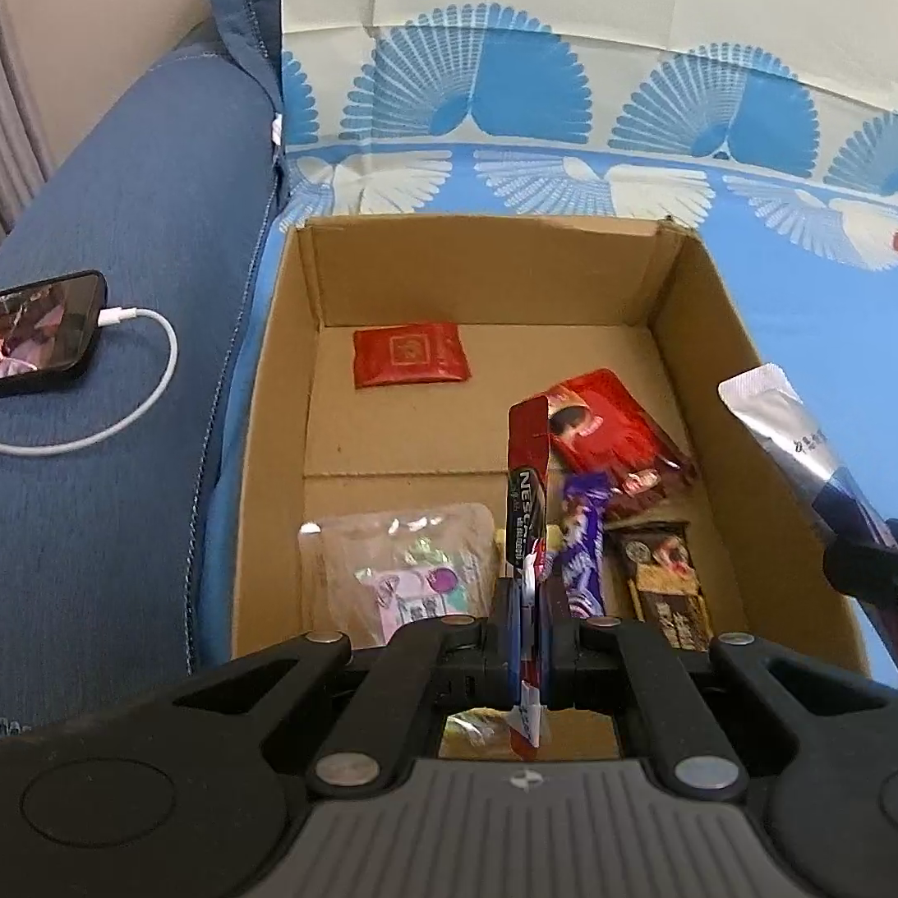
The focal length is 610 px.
**What length does the red packet @ (412, 352) have?
a) 3.2 in
b) 11.7 in
c) 6.1 in
d) 1.7 in**
a

**The phone @ (15, 340) or the cardboard box @ (549, 300), which one's closer?
a) the phone
b) the cardboard box**
a

**Looking at this photo, what's the depth of the red packet @ (412, 352)?
a) 26.0 in
b) 11.4 in
c) 17.2 in**
c

